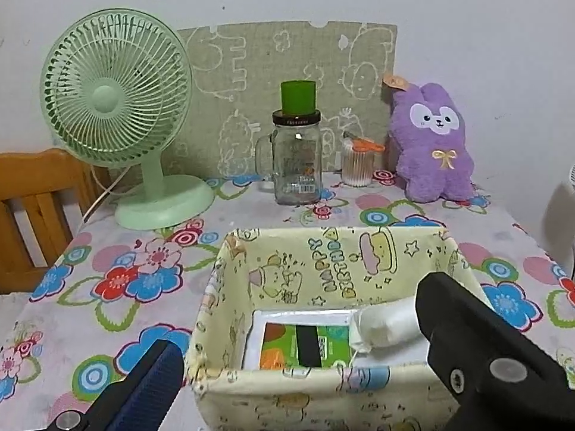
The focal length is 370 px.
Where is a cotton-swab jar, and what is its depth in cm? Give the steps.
Pixel: (359, 165)
Edge pixels: (342, 158), (379, 167)
Size in the image = √((379 − 342)² + (167 − 158)²) = 38 px
True size ≈ 6.6 cm
Distance from the camera = focal length × true size / size in the image = 370 × 6.6 / 38 = 64.3 cm
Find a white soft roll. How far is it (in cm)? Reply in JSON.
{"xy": [385, 322], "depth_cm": 23.8}
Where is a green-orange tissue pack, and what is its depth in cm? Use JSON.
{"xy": [311, 346], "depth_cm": 28.4}
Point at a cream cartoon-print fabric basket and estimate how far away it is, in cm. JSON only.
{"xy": [228, 293], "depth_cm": 26.8}
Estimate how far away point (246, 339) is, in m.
0.306
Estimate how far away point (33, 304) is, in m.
0.341
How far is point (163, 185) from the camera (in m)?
0.547
